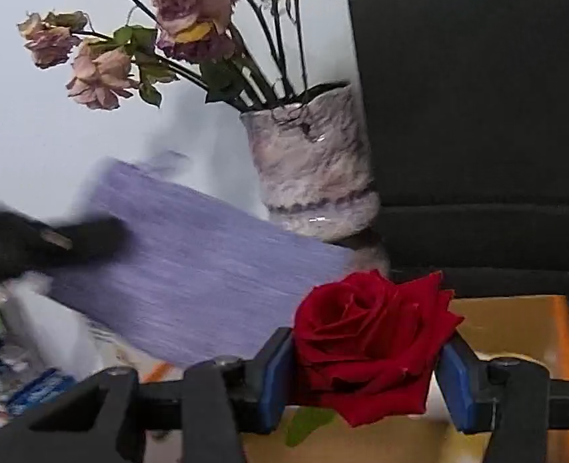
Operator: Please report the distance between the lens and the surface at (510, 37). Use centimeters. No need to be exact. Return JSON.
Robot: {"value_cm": 34}
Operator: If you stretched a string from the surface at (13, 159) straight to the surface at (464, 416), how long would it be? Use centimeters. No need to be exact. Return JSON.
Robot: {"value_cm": 133}
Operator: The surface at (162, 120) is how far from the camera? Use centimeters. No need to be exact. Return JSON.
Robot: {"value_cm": 77}
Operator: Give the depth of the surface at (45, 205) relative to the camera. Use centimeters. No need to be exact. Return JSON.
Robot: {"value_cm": 114}
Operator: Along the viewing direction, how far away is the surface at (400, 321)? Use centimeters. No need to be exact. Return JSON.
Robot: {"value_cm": 12}
